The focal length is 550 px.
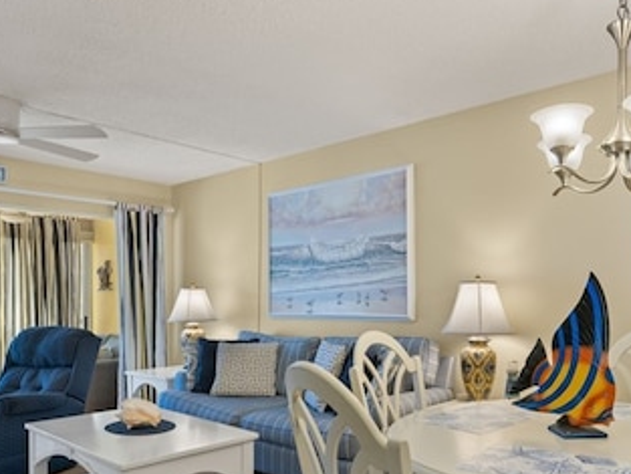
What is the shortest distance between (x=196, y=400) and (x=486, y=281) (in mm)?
2128

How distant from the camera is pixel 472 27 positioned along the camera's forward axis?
2.44 m

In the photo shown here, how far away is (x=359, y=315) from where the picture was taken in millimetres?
3957

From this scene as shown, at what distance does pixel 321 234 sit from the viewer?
14.1ft

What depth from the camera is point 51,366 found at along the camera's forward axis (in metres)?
4.00

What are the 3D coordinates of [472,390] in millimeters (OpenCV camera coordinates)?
(895, 868, 2915)

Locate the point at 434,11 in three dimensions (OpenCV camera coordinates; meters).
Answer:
(0.51, -0.91, 2.33)

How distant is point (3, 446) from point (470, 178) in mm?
3197

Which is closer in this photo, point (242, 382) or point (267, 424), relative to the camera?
point (267, 424)

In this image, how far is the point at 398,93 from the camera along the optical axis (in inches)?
128

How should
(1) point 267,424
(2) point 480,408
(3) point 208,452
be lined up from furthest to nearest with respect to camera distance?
(1) point 267,424
(3) point 208,452
(2) point 480,408

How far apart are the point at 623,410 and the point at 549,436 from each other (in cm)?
51

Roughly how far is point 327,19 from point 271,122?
1.44 meters

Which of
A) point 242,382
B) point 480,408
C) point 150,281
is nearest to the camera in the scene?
point 480,408

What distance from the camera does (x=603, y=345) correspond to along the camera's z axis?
142cm

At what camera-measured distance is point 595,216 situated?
9.04 feet

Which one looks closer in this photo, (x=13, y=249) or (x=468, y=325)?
(x=468, y=325)

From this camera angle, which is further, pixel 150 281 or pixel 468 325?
pixel 150 281

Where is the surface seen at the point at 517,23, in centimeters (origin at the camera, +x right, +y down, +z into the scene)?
(88, -90, 238)

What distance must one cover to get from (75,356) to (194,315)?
1.31 m

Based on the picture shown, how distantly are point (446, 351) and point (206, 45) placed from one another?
7.19ft

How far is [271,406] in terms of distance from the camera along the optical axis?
3473mm

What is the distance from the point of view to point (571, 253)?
2840 mm
